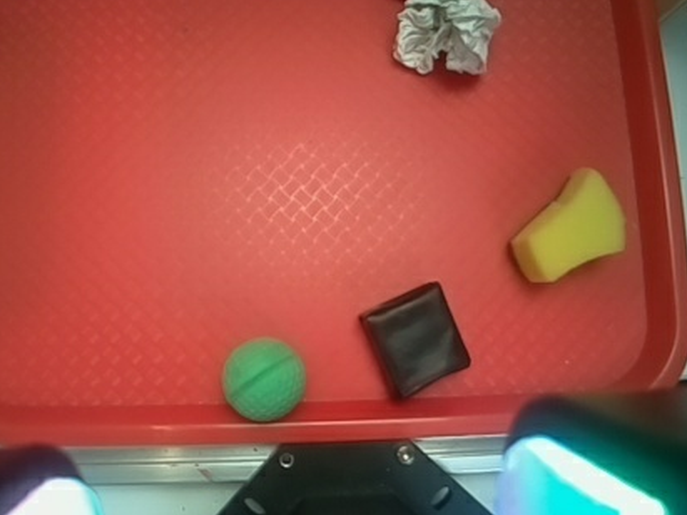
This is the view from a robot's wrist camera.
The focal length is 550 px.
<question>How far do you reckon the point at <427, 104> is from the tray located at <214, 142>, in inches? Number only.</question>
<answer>4.6</answer>
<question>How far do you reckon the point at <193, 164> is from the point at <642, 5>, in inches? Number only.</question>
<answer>10.4</answer>
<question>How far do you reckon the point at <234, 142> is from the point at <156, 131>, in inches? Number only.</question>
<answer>1.7</answer>
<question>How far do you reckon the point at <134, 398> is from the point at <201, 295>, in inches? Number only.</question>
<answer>2.5</answer>
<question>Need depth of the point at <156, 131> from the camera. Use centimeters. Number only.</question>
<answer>29.1</answer>
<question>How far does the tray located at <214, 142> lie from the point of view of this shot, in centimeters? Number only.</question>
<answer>29.3</answer>
